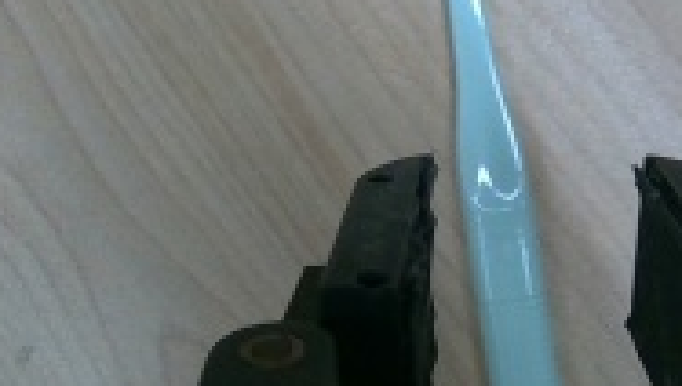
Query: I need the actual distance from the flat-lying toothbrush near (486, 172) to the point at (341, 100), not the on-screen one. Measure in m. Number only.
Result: 0.029
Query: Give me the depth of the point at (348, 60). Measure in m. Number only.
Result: 0.142
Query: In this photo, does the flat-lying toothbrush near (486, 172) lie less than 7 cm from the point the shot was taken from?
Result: Nope
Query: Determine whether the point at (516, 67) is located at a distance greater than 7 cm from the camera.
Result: Yep
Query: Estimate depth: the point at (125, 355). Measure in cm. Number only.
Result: 15.4
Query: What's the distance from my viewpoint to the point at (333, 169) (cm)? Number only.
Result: 14.5
